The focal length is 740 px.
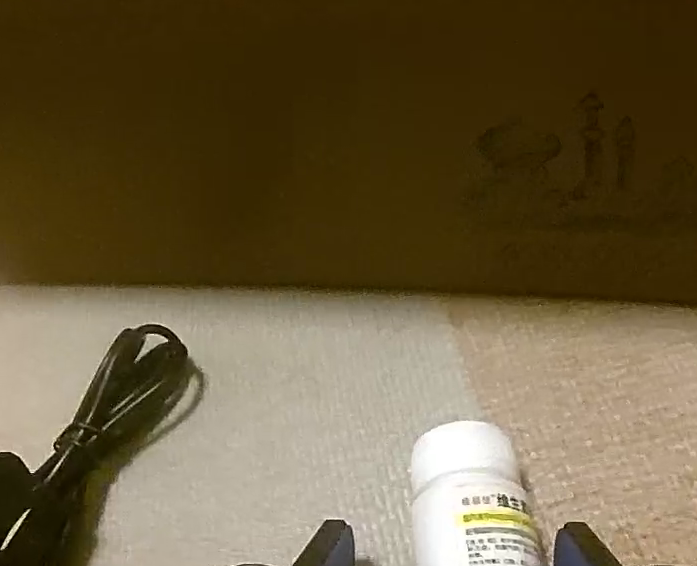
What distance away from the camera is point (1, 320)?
272mm

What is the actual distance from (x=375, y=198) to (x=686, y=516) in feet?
0.371

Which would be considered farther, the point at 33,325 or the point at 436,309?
the point at 33,325

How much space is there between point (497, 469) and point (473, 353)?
56 mm

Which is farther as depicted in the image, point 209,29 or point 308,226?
point 308,226

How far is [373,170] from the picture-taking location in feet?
0.628

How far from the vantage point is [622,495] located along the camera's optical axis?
165 millimetres

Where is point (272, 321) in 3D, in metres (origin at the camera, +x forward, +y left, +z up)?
(0.232, 0.024, -0.012)

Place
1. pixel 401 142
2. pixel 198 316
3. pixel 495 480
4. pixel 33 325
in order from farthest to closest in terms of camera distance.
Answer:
pixel 33 325 → pixel 198 316 → pixel 401 142 → pixel 495 480

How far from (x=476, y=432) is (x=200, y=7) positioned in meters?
0.116

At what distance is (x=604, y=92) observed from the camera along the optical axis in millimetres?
155

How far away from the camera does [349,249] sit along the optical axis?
21.7 centimetres

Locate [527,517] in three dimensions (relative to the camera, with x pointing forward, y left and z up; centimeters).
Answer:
(14.6, -3.7, -4.8)

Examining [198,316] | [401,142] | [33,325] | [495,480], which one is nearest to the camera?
[495,480]

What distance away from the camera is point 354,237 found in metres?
0.212

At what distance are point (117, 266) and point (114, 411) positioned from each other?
61 mm

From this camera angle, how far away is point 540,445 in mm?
180

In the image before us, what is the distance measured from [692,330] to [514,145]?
0.074 metres

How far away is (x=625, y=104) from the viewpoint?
0.155 m

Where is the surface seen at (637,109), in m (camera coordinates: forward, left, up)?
(0.155, -0.063, 0.040)

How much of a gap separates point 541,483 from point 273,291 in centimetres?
10.9

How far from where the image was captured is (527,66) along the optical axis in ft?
0.509

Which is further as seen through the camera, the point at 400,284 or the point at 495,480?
the point at 400,284
